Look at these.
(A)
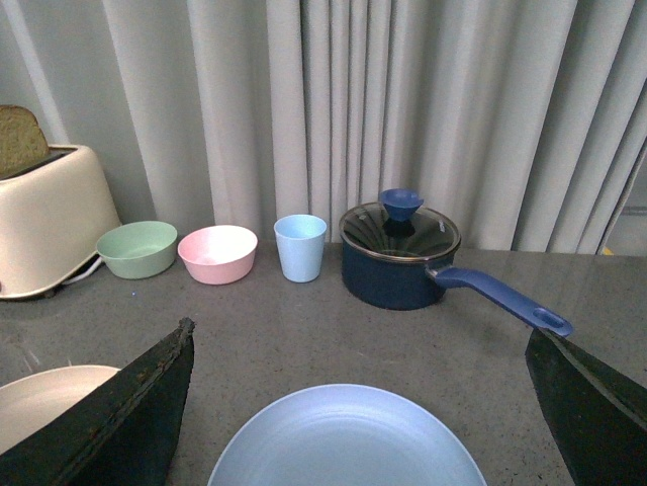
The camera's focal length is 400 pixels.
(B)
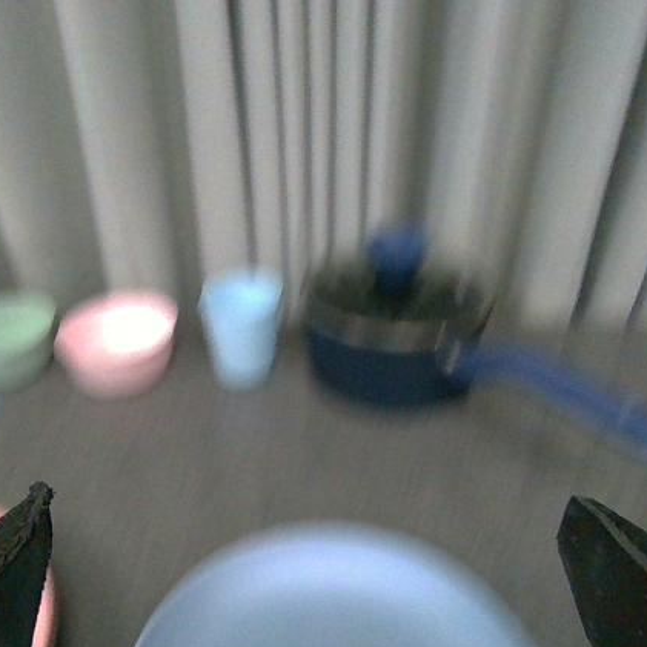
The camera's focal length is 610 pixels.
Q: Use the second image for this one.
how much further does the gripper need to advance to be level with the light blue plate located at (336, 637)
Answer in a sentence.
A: Measured along the approach axis, the fingertips are short of the light blue plate located at (336, 637) by 15.7 cm.
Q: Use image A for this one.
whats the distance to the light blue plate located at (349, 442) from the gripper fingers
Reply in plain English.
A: Distance from the fingertips to the light blue plate located at (349, 442): 31.2 cm.
